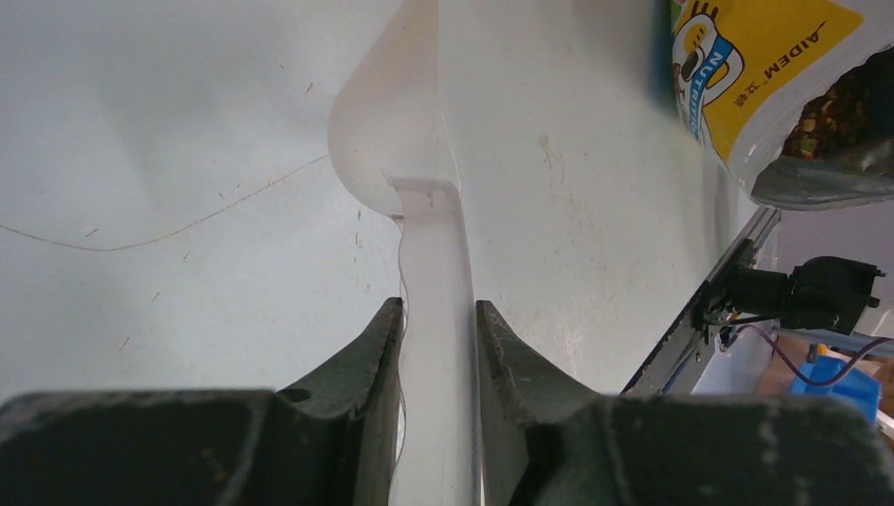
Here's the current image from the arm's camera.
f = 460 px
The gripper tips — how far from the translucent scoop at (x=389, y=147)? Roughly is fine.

0.10 m

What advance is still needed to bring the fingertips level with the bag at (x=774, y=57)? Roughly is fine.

0.20 m

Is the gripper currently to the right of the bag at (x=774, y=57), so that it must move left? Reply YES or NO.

NO

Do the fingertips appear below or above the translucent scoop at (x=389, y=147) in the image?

below

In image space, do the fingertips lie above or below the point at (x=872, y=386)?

above

